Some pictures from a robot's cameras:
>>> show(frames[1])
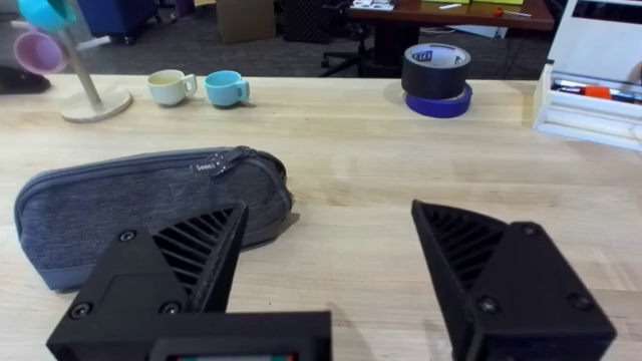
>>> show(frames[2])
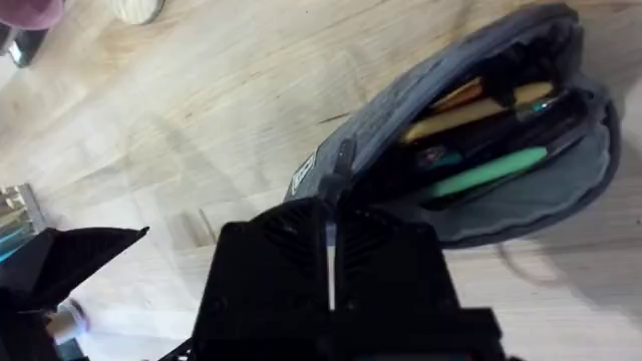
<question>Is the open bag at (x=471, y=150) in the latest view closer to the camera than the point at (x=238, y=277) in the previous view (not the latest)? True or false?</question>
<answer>True.</answer>
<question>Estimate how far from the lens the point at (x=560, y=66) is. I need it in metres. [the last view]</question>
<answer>~0.203 m.</answer>
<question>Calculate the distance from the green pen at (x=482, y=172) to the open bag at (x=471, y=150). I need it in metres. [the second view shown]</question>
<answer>~0.014 m.</answer>
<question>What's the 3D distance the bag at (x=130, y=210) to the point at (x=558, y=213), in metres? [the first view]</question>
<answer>~0.420 m.</answer>
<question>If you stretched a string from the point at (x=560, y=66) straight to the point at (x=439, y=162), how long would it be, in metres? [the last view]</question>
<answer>~0.082 m.</answer>
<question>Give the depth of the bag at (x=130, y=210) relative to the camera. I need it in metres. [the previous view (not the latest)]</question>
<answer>~0.312 m.</answer>
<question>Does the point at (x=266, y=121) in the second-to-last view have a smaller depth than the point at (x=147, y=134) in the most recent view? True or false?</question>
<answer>False.</answer>
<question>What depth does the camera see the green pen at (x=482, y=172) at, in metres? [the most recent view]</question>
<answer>~0.215 m.</answer>
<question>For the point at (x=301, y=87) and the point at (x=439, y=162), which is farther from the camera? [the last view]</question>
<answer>The point at (x=301, y=87).</answer>
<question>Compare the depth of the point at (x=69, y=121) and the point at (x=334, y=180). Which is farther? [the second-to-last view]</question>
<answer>The point at (x=69, y=121).</answer>
